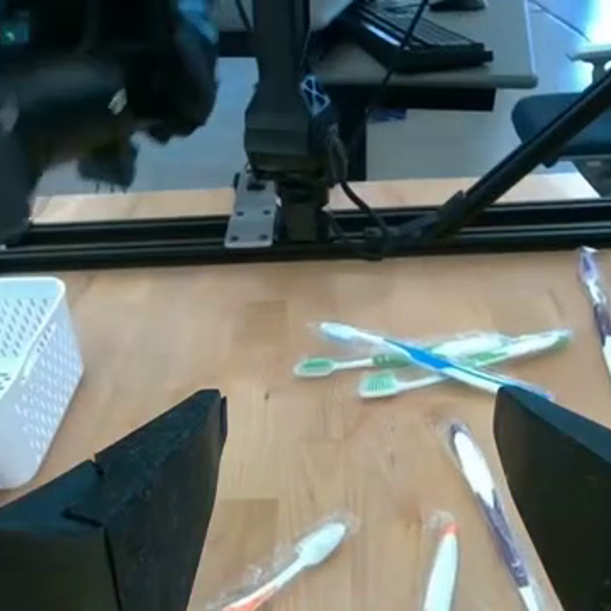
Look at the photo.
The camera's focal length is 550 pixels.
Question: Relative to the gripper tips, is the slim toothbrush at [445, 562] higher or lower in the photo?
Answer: lower

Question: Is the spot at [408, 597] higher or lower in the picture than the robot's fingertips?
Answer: lower

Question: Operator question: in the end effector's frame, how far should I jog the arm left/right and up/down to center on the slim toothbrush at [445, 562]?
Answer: 7.1 cm to the right, 19.2 cm down

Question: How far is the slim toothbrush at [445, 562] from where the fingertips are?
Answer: 25.6 cm

